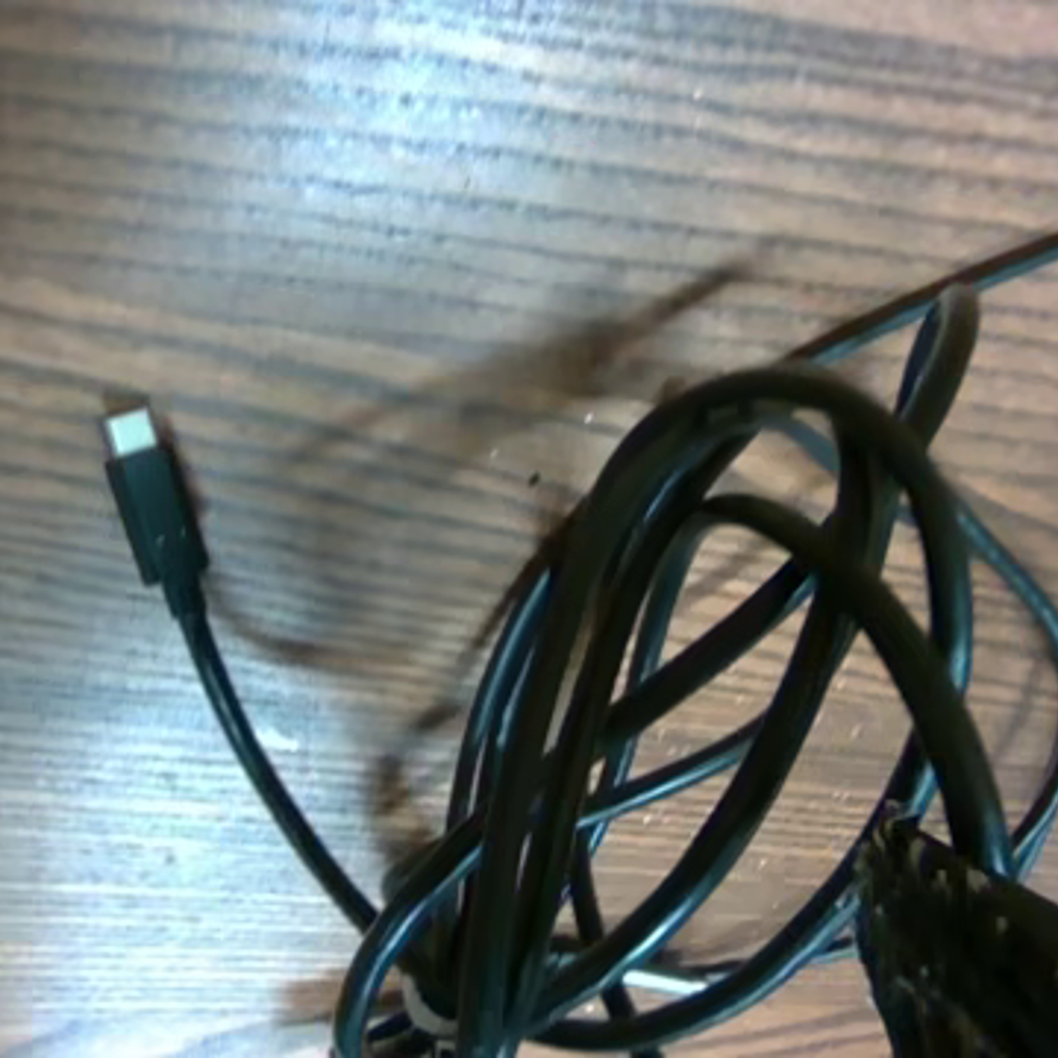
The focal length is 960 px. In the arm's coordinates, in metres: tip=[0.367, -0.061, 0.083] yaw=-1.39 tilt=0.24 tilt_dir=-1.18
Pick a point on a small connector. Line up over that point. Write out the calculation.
Small connector: at (145, 465)
Where the gripper would land: (292, 520)
Gap right in the image ~ -0.025 m
Gap up in the image ~ 0.014 m
Image right, in the arm's axes = (cos(yaw), sin(yaw)) = (cos(-1.39), sin(-1.39)) = (0.180, -0.984)
Image up, in the arm's axes = (-sin(yaw), cos(yaw)) = (0.984, 0.180)
Move = gap right * image right + gap up * image up = -0.025 * (0.180, -0.984) + 0.014 * (0.984, 0.180) = (0.009, 0.027) m
Goal = tip + move = (0.367, -0.061) + (0.009, 0.027) = (0.376, -0.034) m
Length of the move = sqrt(0.009**2 + 0.027**2) = 0.028 m
Lined up to begin with (within 0.02 m)? 0.028 >= 0.02, so no
